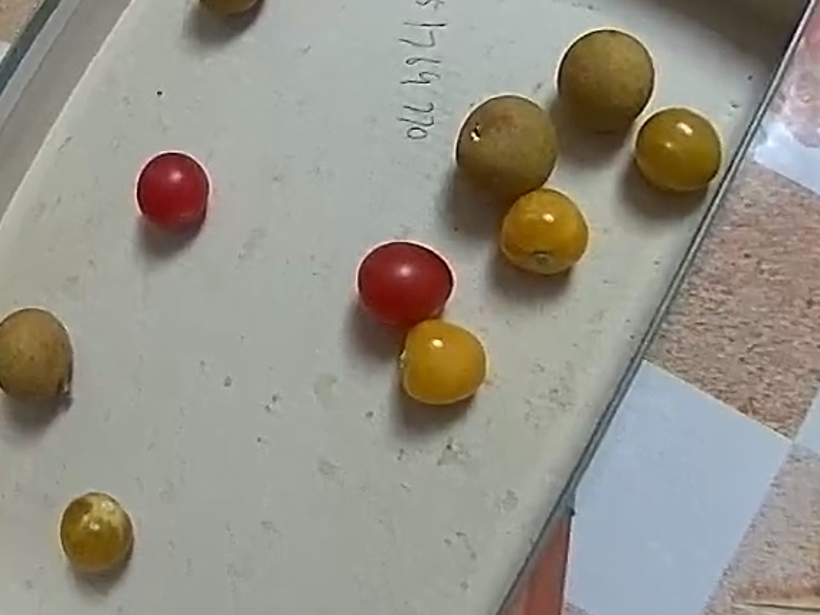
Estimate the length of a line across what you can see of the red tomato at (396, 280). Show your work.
Actual size ≈ 2.4 cm
Edge pixels: (360, 262), (444, 304)
Apparent size = √((444 − 360)² + (304 − 262)²) = 94 px
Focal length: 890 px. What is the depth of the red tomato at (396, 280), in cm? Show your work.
Depth = focal length × actual size ÷ apparent size = 890 × 2.4 ÷ 94 = 22.7 cm
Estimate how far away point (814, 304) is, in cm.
23.1
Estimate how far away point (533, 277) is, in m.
0.236
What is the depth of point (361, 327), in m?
0.239
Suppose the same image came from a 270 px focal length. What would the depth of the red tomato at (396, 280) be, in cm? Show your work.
Depth = focal length × actual size ÷ apparent size = 270 × 2.4 ÷ 94 = 6.9 cm
